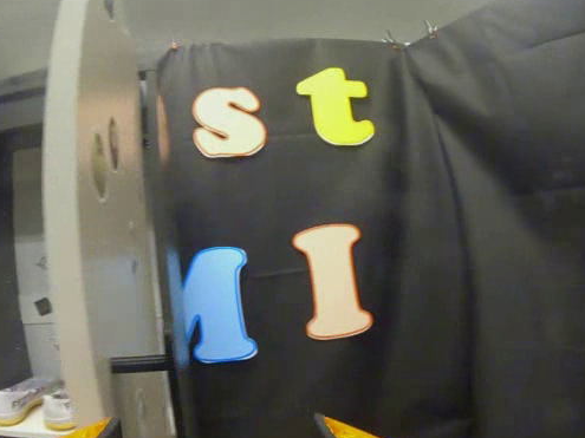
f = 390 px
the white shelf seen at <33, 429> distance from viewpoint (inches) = 16.1
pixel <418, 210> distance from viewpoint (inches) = 33.5
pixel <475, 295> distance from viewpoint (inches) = 32.0
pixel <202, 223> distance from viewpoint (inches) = 30.4
